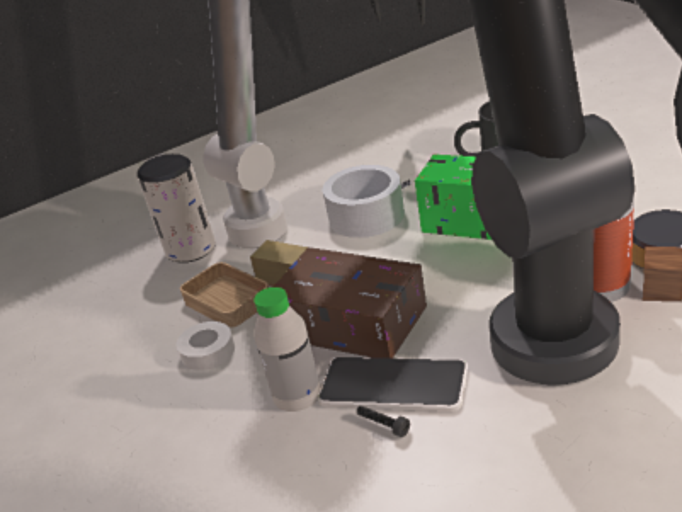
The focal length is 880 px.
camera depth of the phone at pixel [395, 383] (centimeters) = 87
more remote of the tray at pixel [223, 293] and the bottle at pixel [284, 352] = tray
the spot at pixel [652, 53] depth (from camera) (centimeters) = 143
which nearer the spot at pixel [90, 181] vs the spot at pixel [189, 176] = spot at pixel [189, 176]
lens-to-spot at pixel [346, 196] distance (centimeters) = 117
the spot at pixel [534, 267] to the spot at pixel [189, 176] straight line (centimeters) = 47
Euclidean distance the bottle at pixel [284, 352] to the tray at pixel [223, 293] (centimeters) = 25
